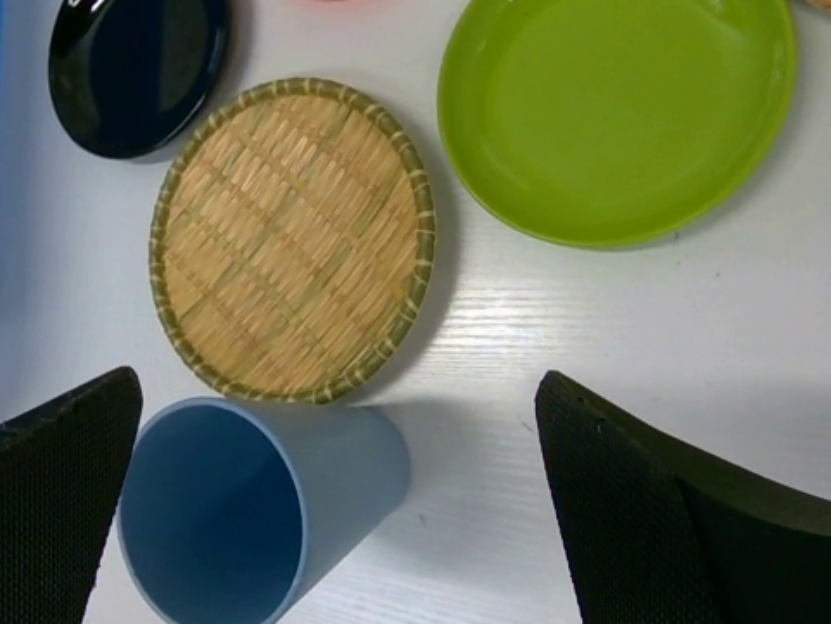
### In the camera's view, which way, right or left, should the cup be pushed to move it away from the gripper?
left

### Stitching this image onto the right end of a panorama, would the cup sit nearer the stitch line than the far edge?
yes

